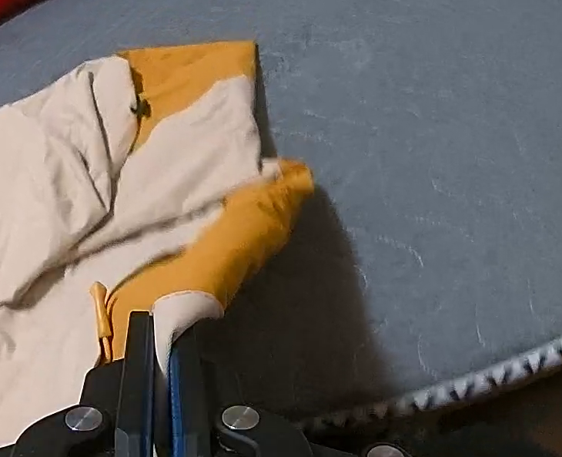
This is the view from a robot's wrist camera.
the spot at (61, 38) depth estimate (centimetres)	79.0
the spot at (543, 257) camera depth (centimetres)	39.9
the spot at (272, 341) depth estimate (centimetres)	41.5
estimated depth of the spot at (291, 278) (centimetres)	44.4
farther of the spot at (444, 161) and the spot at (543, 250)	spot at (444, 161)
